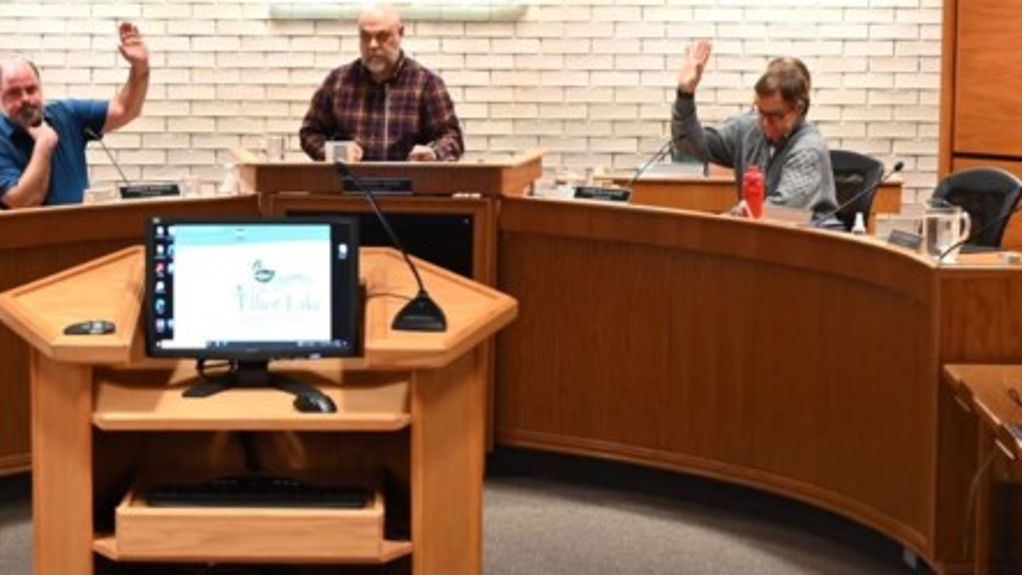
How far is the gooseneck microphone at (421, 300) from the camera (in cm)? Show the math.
Opposite edges: (333, 162), (431, 332)
Real size across the view: about 40.5 cm
Size in the image = sqrt((431 - 333)^2 + (332 - 162)^2) = 196 px
Focal length: about 2370 px
Distance from the camera = focal length * real size / size in the image = 2370 * 40.5 / 196 = 489.7 cm
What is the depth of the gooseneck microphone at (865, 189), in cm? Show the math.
Opposite edges: (859, 153), (859, 230)
Real size across the view: about 26.6 cm
Size in the image = 230 - 153 = 77 px
Distance from the camera = focal length * real size / size in the image = 2370 * 26.6 / 77 = 818.7 cm
